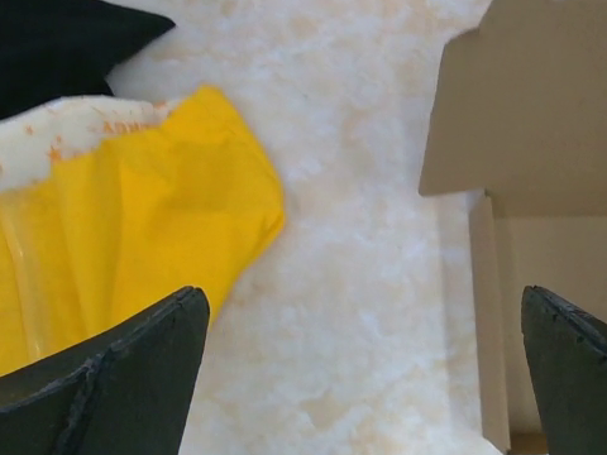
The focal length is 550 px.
**Question:** i need the depth for point (382, 231)
Answer in inches.
**Answer:** 18.0 inches

**Question:** Let me know the depth of point (349, 73). Answer in inches.
**Answer:** 19.5 inches

**Question:** how much further back is point (269, 135) compared to point (173, 339)
Answer in inches.
**Answer:** 14.2 inches

**Question:** How far is point (55, 23) beyond point (48, 238) as seen from the camera, in inches?
**Answer:** 4.1 inches

**Question:** Please estimate how far point (55, 23) lies from point (173, 339). Answer in inches.
**Answer:** 18.3 inches

